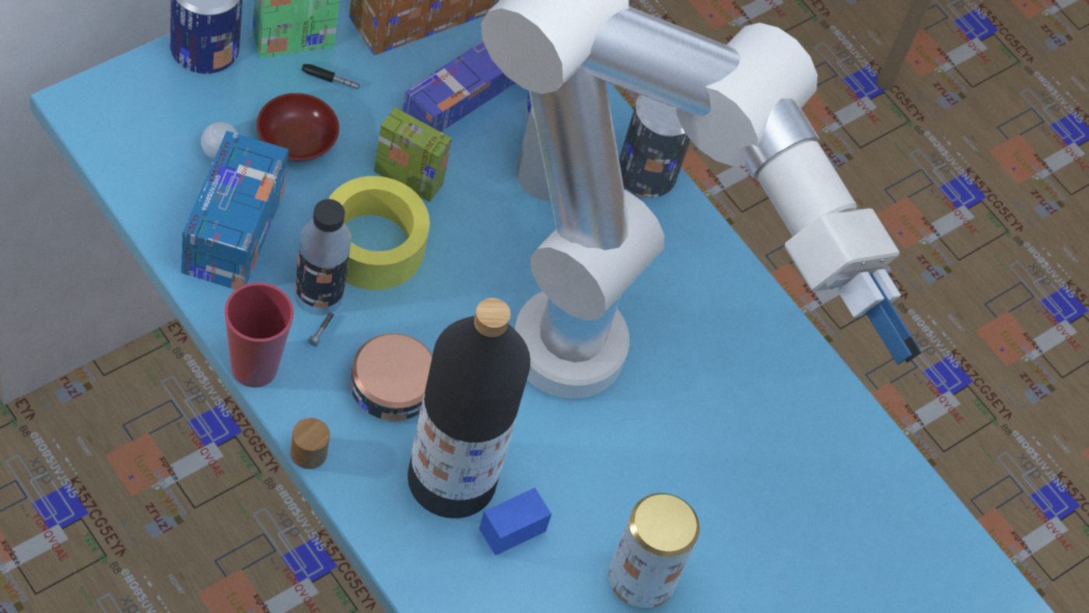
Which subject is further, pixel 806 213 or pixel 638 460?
pixel 638 460

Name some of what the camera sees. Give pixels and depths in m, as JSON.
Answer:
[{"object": "block", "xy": [515, 521], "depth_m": 2.235}, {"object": "bowl", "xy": [299, 125], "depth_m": 2.482}]

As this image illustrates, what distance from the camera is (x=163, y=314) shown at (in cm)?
327.0

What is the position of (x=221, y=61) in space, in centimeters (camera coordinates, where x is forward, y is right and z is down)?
(248.9, -34.3, -25.9)

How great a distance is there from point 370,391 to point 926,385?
1.353 m

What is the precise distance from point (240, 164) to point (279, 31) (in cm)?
20.4

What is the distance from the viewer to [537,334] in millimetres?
2353

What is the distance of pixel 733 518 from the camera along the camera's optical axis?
2316 mm

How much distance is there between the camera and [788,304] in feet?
8.068

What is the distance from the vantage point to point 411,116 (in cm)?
241.0

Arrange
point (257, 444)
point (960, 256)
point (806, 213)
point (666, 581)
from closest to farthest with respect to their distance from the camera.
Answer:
point (806, 213) < point (666, 581) < point (257, 444) < point (960, 256)

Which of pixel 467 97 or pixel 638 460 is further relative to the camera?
pixel 467 97

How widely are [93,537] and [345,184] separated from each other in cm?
92.0

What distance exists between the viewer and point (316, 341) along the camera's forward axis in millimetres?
2340

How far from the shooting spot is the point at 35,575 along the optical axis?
3.069 m

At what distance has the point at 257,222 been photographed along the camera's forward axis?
232.4 centimetres

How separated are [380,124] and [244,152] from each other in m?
0.192

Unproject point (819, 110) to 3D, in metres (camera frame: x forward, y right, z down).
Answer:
(3.669, 0.430, -0.306)
